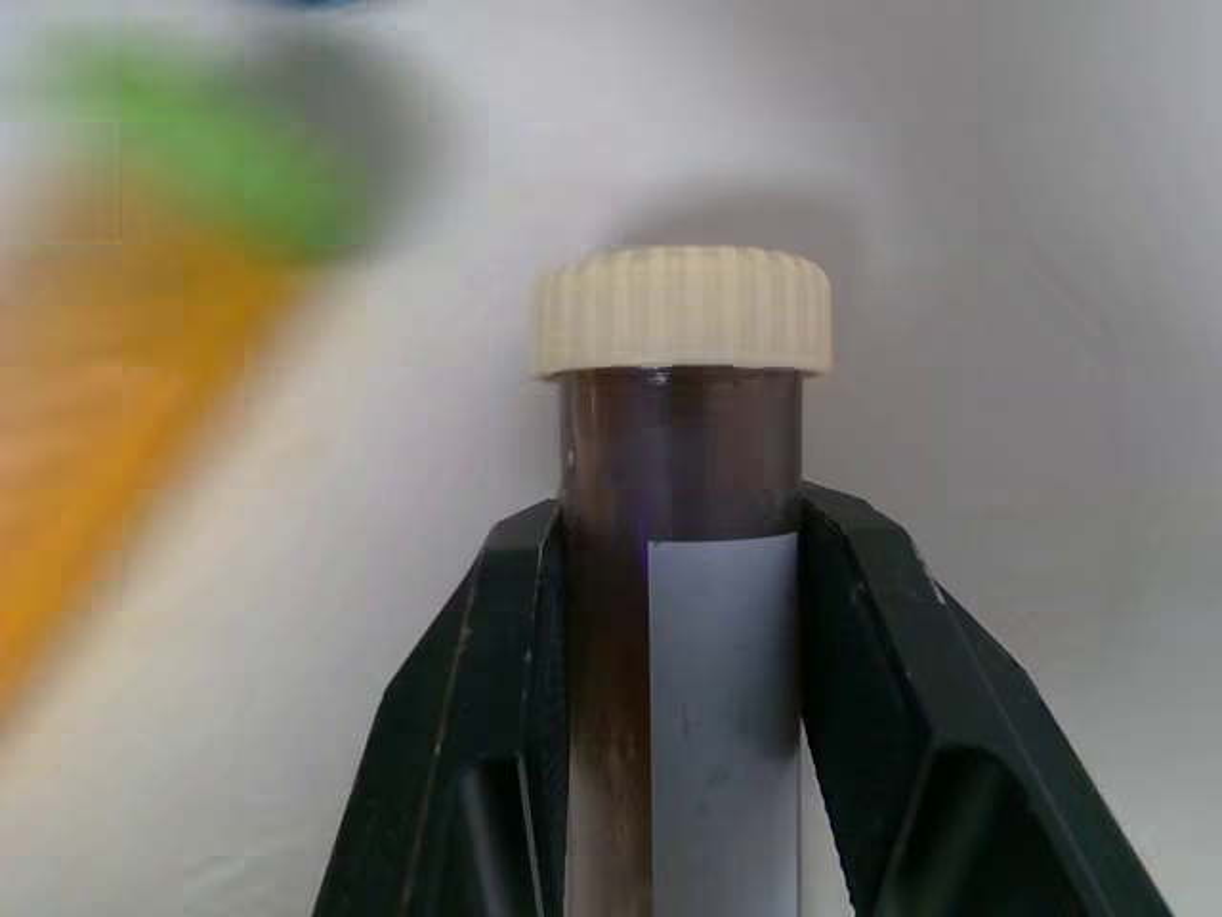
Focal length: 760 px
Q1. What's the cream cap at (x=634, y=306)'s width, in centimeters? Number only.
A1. 1

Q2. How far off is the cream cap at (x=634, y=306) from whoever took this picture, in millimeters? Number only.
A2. 75

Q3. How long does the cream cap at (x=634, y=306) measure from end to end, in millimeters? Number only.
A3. 32

